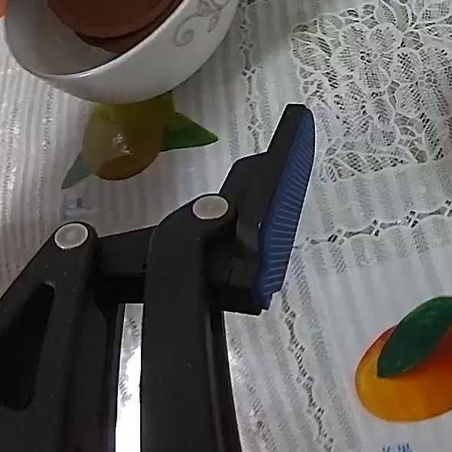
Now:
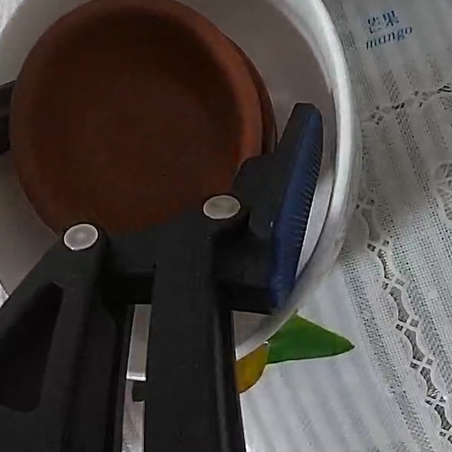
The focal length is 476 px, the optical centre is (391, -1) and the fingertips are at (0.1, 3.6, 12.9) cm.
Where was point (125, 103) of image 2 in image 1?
out of view
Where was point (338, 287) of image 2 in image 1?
[217, 98]
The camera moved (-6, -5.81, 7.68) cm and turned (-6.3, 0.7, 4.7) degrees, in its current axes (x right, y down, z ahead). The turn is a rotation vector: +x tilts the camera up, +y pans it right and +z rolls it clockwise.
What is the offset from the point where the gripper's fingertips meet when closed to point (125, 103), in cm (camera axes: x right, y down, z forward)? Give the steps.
Same point in image 1: out of view, so can't triangulate
Estimated depth ≈ 11.1 cm
Right of the camera ≈ -7.1 cm
Down from the camera ≈ 2.8 cm
Offset = (right, down, depth) − fingertips = (-7.1, 2.8, 11.1) − (0.1, 3.6, 12.9) = (-7.2, -0.8, -1.8) cm
Between the fingers? no
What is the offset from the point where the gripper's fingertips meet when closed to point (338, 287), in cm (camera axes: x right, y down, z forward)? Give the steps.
Same point in image 1: (217, 98)
Lens distortion: too large to triangulate
Estimated depth ≈ 12.3 cm
Right of the camera ≈ -1.6 cm
Down from the camera ≈ 8.6 cm
Offset = (right, down, depth) − fingertips = (-1.6, 8.6, 12.3) − (0.1, 3.6, 12.9) = (-1.7, 5.0, -0.6) cm
Between the fingers? no
